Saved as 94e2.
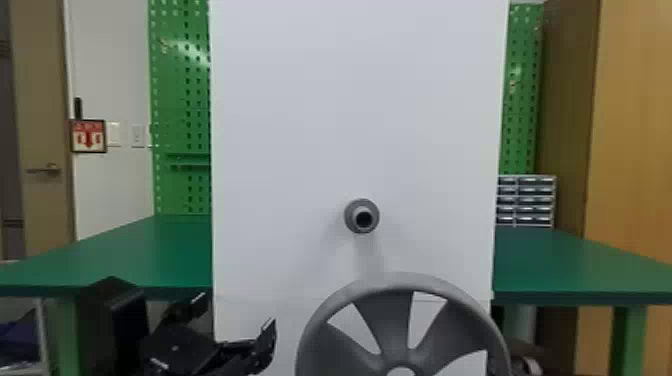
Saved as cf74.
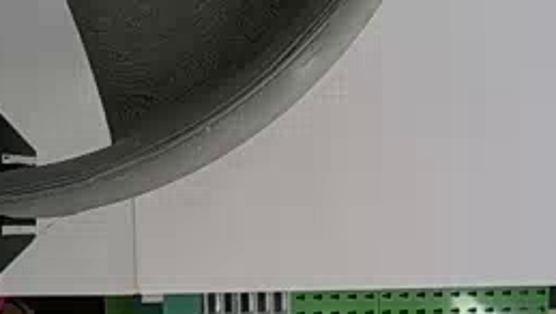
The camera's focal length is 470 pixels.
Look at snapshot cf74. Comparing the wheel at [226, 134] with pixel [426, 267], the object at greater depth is pixel [426, 267].
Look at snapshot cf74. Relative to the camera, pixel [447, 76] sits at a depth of 17 in.
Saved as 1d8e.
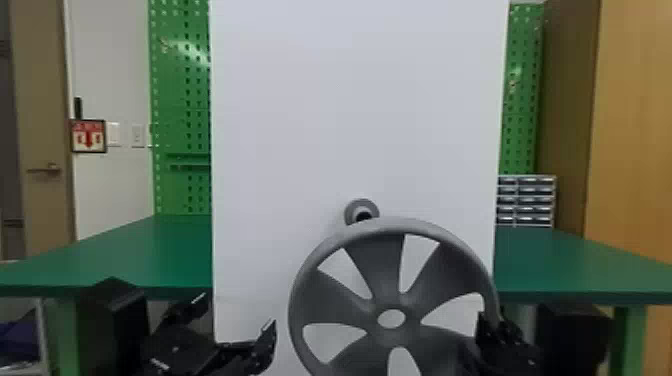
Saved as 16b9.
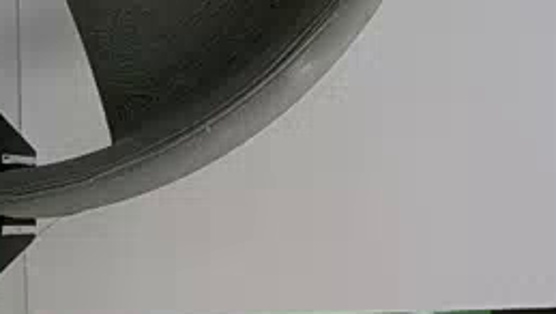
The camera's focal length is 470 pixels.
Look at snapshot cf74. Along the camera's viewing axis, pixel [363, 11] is 5 in out.
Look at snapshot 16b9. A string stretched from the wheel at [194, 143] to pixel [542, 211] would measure 17 in.
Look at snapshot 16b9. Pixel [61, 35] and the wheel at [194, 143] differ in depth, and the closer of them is the wheel at [194, 143].
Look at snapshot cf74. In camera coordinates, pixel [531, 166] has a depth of 18 in.
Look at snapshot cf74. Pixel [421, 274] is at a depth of 18 in.
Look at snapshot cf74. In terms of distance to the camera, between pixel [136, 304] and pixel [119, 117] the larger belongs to pixel [136, 304].
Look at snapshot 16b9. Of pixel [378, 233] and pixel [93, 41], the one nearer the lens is pixel [93, 41].
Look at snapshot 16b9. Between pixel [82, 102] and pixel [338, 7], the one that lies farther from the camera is pixel [82, 102].
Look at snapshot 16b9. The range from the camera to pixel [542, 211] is 18 in.
